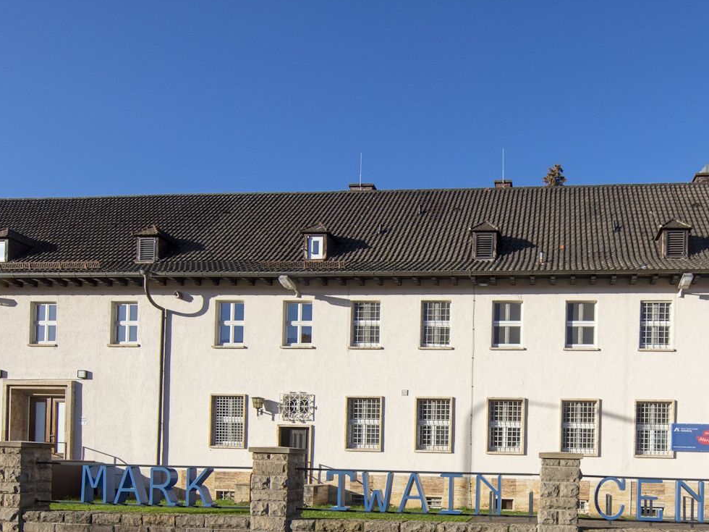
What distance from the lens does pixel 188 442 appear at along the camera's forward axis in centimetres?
2174

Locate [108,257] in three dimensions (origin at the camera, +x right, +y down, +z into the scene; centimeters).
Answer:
(-571, -21, 2340)

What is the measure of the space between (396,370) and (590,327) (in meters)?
4.35

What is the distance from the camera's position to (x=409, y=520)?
12787 millimetres

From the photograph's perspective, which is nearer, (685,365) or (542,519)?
(542,519)

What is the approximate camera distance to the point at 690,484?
17875mm

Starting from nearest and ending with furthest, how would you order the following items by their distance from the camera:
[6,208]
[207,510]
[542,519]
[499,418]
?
1. [542,519]
2. [207,510]
3. [499,418]
4. [6,208]

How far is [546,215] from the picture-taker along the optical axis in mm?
22372

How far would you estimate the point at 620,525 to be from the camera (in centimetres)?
1371

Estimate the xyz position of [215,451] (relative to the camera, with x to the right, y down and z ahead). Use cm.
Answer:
(-299, 410, 2148)

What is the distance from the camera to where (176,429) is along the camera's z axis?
2183 cm

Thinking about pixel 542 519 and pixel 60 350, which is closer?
pixel 542 519

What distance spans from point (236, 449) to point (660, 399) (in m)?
9.32

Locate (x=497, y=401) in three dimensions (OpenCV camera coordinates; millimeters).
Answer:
(3095, 2915, 19941)

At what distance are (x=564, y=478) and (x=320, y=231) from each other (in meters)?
11.2

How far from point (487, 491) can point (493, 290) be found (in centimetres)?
424

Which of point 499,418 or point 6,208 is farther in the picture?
point 6,208

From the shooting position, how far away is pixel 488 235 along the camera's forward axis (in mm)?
20444

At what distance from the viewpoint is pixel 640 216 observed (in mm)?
21557

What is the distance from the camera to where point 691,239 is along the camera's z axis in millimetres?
19719

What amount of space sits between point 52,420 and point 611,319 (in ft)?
43.9

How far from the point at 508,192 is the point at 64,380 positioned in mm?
11701

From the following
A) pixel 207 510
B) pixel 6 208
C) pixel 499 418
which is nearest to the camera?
pixel 207 510
